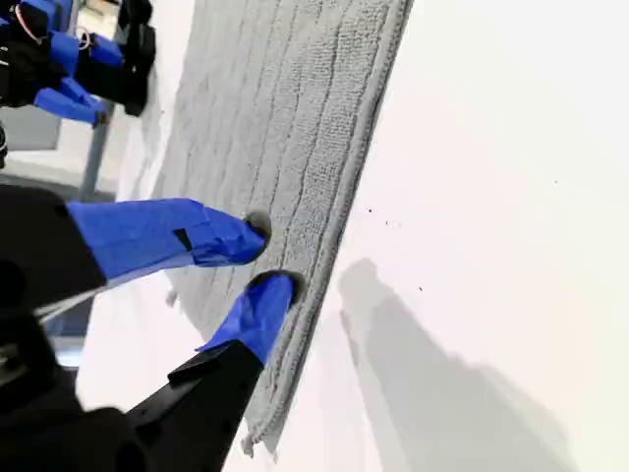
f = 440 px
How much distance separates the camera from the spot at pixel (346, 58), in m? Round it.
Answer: 0.17 meters
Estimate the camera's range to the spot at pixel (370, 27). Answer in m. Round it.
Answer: 0.15 meters
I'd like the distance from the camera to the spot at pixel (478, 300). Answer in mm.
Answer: 112 millimeters
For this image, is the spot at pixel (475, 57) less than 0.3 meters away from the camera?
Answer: yes
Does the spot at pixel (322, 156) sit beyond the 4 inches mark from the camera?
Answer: yes
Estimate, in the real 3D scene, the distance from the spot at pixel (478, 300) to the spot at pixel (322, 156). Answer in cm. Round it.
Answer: 8 centimeters
